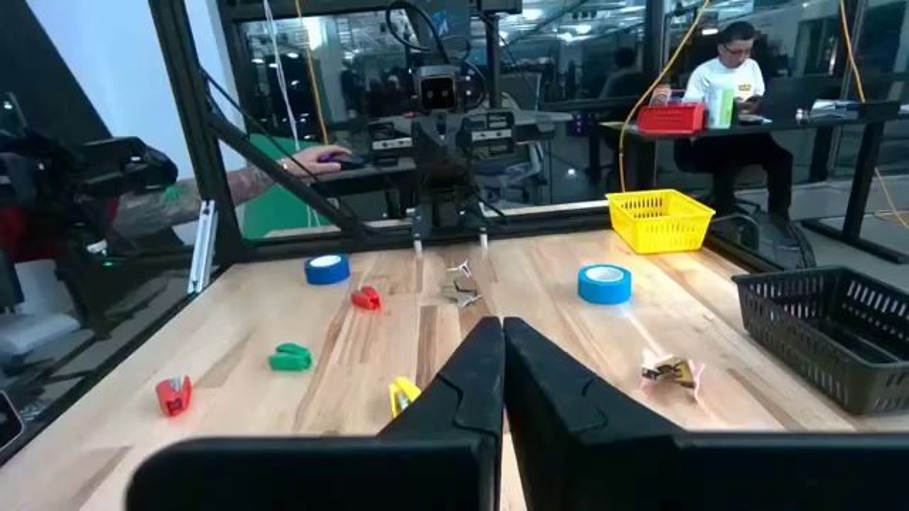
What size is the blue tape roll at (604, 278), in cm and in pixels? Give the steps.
Physical size ≈ 5.7 cm
Edge pixels: (578, 284), (631, 284)
Size in pixels = 631 − 578 = 53 px
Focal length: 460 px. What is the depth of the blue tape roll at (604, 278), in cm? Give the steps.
Depth = focal length × physical size ÷ size in pixels = 460 × 5.7 ÷ 53 = 49.5 cm
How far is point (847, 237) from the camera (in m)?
2.83
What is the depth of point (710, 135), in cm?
228.1
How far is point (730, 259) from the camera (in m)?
0.61
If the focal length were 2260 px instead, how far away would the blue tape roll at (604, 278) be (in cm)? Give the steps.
Depth = focal length × physical size ÷ size in pixels = 2260 × 5.7 ÷ 53 = 243.1 cm
